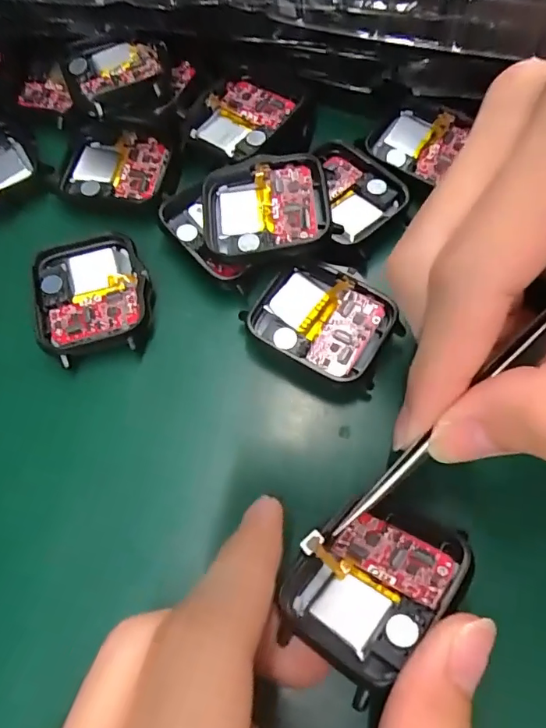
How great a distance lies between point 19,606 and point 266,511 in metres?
0.094

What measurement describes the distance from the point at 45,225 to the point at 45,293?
38mm

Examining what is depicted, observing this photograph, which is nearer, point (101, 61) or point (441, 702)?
point (441, 702)

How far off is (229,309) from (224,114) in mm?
77

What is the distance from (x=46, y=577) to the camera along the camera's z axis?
0.553ft

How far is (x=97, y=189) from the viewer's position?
0.189 metres

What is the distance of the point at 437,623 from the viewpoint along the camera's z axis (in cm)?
10.9

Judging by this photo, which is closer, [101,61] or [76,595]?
[76,595]

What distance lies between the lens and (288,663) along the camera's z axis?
0.120m

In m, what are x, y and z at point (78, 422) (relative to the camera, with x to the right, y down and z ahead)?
(-0.073, 0.022, 0.188)

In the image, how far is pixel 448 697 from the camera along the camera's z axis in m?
0.098

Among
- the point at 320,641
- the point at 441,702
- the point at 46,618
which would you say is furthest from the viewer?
the point at 46,618

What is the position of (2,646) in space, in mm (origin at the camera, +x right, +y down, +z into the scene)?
(-83, 87, 153)

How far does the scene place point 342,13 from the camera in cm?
17.5

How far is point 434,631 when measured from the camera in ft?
0.350

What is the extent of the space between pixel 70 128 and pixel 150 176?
0.149 feet

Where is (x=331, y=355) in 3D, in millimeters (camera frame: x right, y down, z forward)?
(19, -3, 160)

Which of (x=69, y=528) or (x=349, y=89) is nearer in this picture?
(x=69, y=528)

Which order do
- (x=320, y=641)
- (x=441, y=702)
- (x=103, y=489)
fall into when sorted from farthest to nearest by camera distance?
1. (x=103, y=489)
2. (x=320, y=641)
3. (x=441, y=702)

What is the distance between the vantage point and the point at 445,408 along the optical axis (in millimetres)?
126

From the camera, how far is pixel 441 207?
0.129 m

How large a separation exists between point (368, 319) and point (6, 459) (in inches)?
5.38

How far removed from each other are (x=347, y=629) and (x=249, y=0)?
202 millimetres
